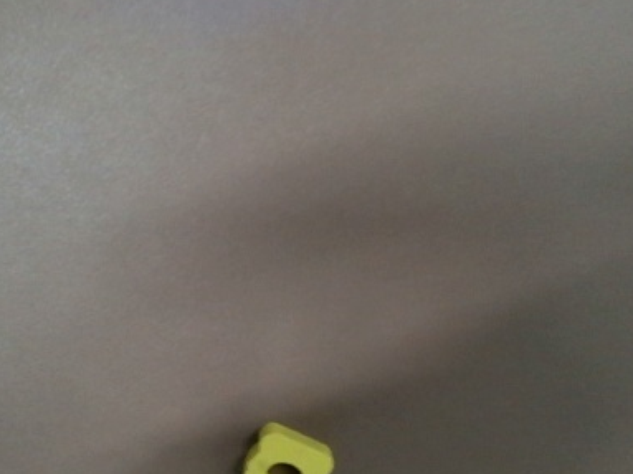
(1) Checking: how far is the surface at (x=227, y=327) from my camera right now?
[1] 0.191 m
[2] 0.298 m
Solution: 1
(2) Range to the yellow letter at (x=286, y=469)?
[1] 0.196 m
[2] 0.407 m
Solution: 1
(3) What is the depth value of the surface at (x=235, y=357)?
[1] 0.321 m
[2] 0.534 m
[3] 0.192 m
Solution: 3
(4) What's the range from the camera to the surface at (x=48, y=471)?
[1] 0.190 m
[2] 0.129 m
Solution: 1
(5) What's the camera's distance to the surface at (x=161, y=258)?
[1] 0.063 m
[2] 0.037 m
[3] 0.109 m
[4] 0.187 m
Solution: 4
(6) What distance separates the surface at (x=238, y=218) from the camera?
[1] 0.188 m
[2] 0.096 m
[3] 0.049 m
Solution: 1
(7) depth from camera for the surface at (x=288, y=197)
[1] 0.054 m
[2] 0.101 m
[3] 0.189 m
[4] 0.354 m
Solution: 3
